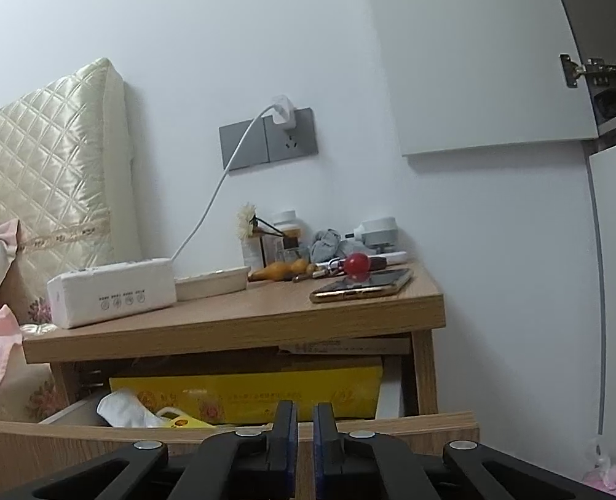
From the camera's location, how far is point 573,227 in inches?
28.01

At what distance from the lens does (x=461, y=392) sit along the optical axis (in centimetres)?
76.3

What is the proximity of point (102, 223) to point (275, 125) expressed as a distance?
0.352 meters

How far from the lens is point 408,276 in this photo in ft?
1.364

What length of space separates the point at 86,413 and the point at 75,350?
76 millimetres

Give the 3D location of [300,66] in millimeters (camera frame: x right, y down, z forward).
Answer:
(-13, -336, 798)

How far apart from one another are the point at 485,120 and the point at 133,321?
62.1 centimetres

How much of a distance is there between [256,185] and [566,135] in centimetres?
55.5

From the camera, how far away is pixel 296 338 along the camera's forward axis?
1.134 feet

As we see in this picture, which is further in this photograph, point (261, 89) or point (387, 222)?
point (261, 89)

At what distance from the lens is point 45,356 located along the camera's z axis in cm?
39.5

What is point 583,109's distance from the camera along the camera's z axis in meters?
0.670

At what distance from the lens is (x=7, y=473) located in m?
0.209

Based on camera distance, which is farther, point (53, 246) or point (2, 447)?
point (53, 246)

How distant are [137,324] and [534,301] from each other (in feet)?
2.112

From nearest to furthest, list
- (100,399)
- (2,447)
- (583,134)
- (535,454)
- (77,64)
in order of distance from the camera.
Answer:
(2,447)
(100,399)
(583,134)
(535,454)
(77,64)

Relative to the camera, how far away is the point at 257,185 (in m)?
0.822

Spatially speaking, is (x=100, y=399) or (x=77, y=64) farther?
(x=77, y=64)

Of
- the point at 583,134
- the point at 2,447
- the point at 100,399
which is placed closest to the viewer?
the point at 2,447

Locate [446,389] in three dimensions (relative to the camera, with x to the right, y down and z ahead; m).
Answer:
(0.247, 0.243, 0.769)

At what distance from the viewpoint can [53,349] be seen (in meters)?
0.393

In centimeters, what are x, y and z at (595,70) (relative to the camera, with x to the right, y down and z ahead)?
(50.1, -33.1, 65.5)

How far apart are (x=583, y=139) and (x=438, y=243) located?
32.5 cm
